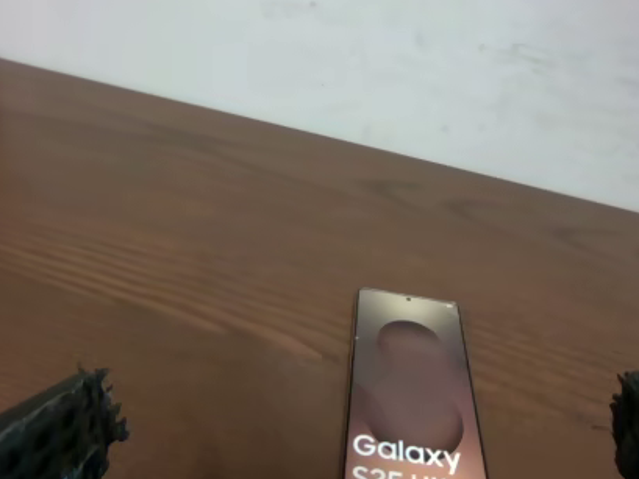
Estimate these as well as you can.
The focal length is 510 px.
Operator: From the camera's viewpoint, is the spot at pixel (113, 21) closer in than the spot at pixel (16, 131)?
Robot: no
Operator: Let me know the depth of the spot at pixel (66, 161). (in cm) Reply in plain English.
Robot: About 47.1 cm.
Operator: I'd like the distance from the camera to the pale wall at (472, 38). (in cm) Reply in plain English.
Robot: Looks like 52.7 cm.
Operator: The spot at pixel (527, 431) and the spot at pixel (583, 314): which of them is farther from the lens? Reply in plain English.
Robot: The spot at pixel (583, 314) is more distant.
